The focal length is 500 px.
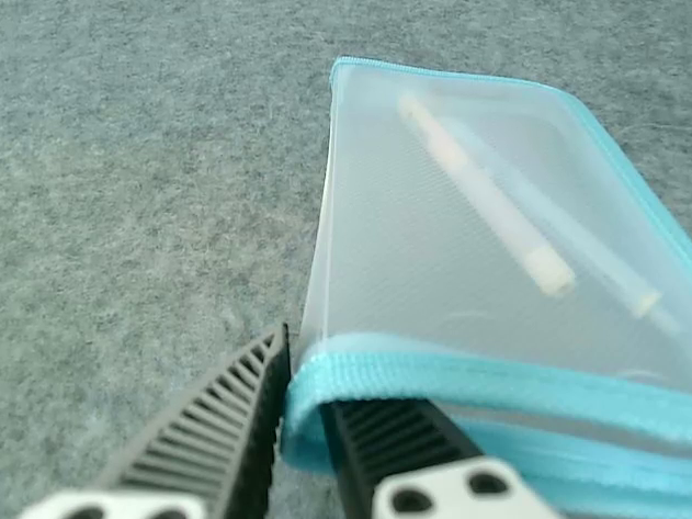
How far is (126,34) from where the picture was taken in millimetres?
253

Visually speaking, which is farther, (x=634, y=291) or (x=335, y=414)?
(x=634, y=291)

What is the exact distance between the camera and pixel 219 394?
0.321 feet

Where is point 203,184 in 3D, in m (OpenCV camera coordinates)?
(-0.059, -0.031, 0.205)

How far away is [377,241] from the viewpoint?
0.19 meters

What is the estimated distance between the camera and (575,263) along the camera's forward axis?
0.19 metres

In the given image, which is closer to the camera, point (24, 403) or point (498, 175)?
point (24, 403)

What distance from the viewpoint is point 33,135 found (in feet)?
0.69

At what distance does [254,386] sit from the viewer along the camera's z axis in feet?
0.33

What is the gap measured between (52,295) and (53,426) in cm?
4.7

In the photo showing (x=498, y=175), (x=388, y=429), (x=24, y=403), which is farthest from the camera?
(x=498, y=175)

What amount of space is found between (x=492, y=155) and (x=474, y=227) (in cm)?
4.6

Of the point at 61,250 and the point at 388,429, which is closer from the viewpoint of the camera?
the point at 388,429

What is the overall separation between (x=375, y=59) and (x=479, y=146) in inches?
3.07

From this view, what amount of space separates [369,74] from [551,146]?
0.315 feet

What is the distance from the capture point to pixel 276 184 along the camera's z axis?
0.687 feet

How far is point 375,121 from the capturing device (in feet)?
0.77

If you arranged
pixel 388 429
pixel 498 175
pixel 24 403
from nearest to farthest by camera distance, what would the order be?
1. pixel 388 429
2. pixel 24 403
3. pixel 498 175

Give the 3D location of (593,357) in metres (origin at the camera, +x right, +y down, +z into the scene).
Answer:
(0.082, 0.032, 0.168)

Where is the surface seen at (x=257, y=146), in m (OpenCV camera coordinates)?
(-0.039, -0.050, 0.220)

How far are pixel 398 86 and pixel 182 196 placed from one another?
0.399ft

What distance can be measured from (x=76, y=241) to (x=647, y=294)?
213 mm

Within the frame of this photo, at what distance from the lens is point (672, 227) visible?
20.0 cm
